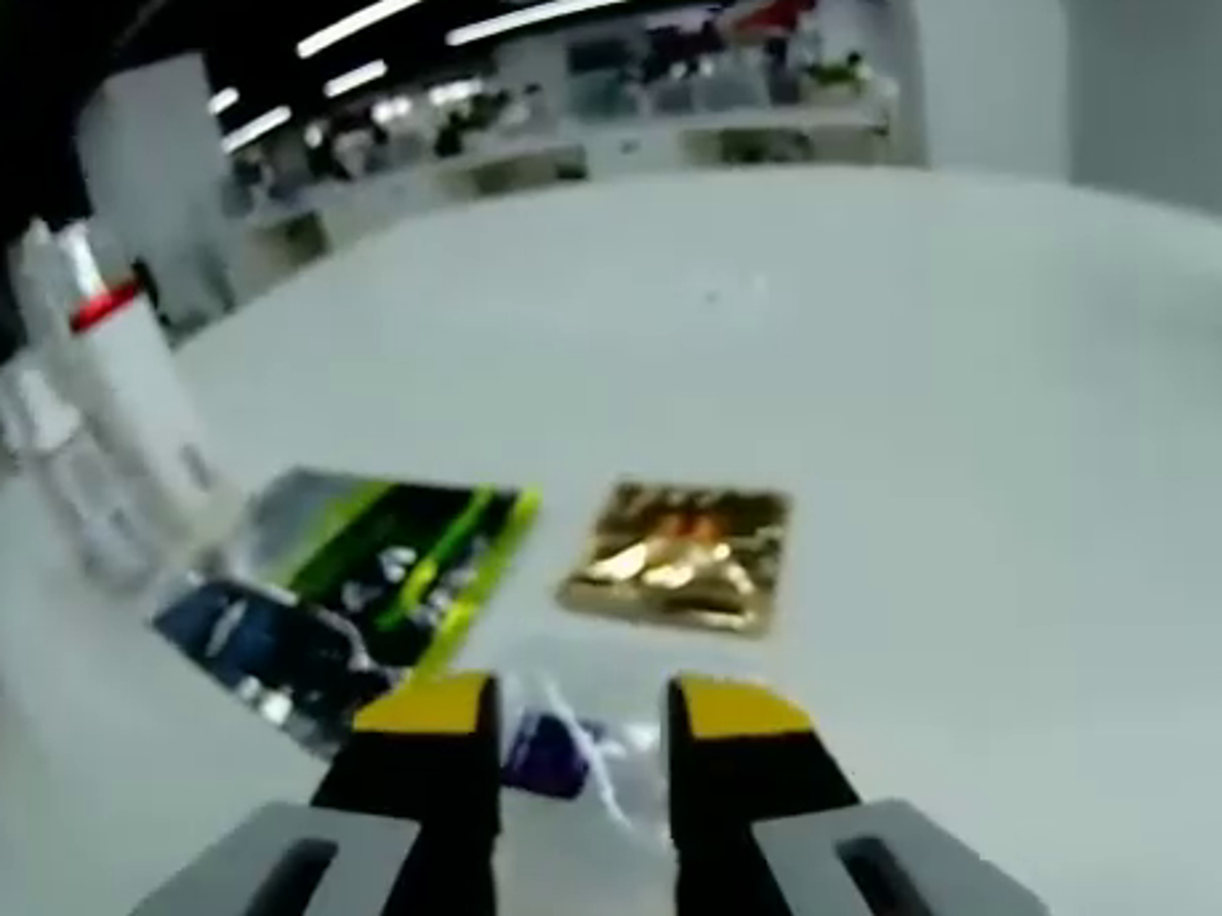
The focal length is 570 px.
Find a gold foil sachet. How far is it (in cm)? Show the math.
Location: (677, 549)
Opposite edges: (590, 541), (778, 565)
Span in the image = sqrt((778 - 590)^2 + (565 - 541)^2) = 190 px
Physical span ≈ 6.3 cm
Distance = focal length * physical span / span in the image = 570 * 6.3 / 190 = 18.9 cm
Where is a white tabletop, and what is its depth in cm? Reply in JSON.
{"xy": [943, 406], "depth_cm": 21.3}
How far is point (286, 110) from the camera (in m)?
3.849
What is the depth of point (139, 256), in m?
3.109
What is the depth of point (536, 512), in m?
0.209
